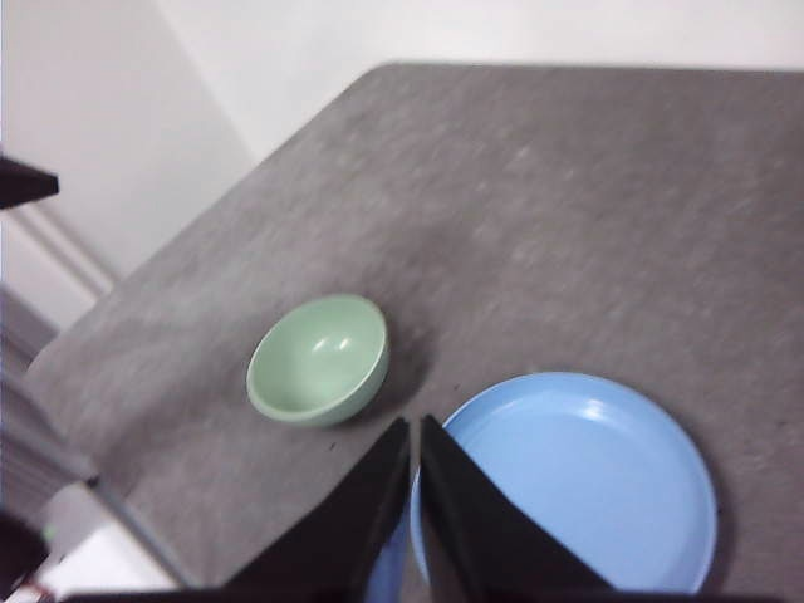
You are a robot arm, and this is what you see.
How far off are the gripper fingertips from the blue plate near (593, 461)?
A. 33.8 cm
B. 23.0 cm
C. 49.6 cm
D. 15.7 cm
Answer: A.
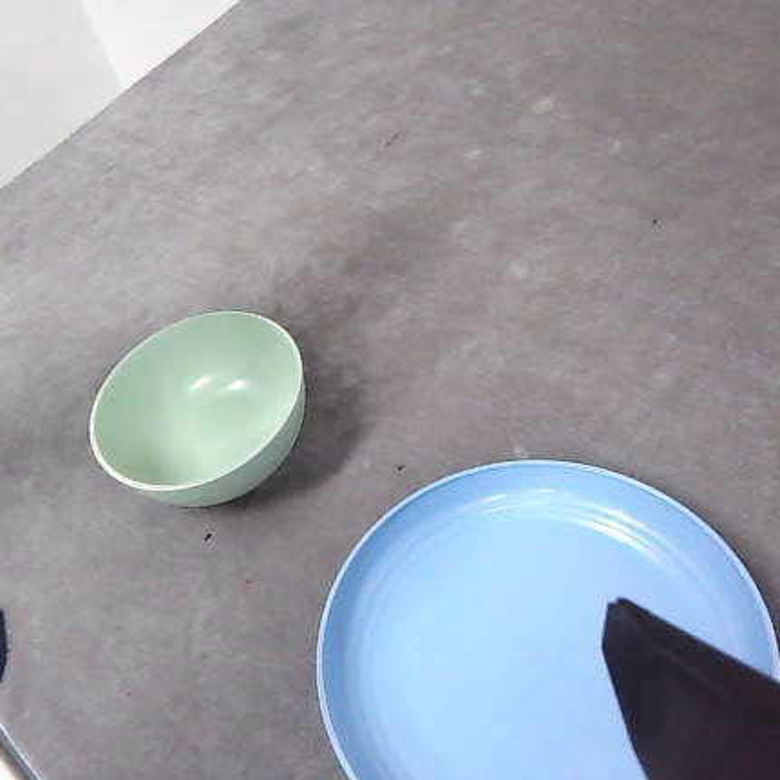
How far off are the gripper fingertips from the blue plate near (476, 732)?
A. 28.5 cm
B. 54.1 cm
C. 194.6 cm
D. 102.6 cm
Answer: A.
